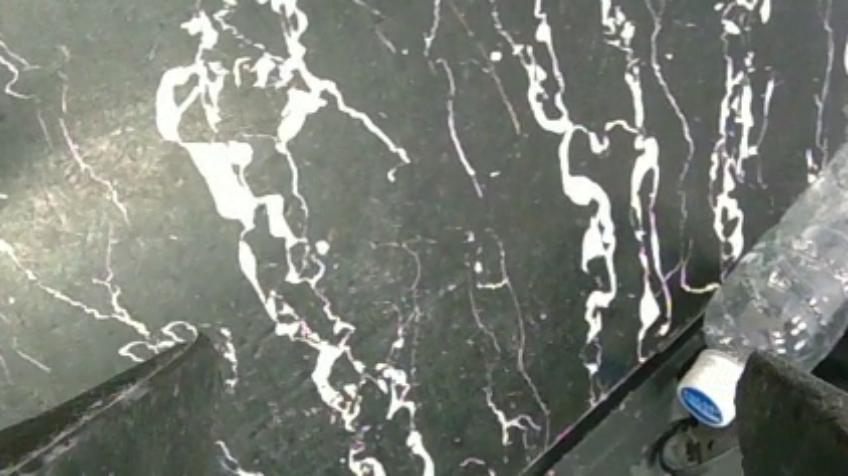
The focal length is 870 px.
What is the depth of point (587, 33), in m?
0.351
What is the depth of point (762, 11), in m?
0.442
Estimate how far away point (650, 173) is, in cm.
40.2
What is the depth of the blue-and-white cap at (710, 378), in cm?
43.5
